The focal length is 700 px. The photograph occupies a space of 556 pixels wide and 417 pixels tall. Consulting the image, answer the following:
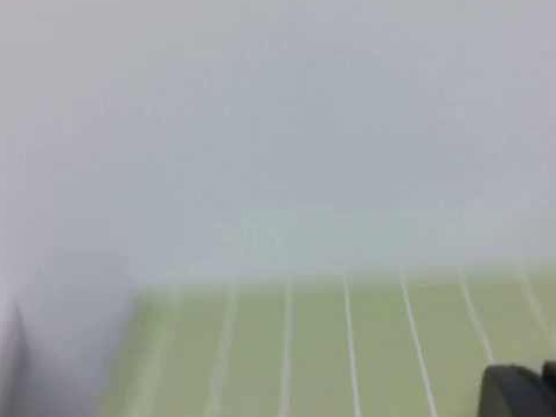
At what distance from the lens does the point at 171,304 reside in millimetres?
628

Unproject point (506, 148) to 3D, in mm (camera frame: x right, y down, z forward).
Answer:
(180, -47, 569)

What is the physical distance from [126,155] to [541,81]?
0.323 m

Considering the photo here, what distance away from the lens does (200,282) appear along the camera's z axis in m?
0.605

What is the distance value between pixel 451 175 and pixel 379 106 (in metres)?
0.084

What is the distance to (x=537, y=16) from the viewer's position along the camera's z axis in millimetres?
532

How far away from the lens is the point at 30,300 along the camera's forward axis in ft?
1.975

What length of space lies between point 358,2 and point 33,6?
0.231 meters

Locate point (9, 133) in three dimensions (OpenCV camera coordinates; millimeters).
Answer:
(-204, -57, 536)

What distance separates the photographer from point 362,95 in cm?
54.9

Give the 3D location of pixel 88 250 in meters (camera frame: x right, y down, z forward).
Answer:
(-0.160, 0.035, 0.588)

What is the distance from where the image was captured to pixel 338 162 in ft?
1.868

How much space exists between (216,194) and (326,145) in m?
0.097

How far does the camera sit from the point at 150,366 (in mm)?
558

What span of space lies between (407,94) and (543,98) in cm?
10.4

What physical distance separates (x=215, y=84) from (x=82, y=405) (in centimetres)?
32.8

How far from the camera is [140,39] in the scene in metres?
0.523

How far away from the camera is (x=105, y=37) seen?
1.687 feet
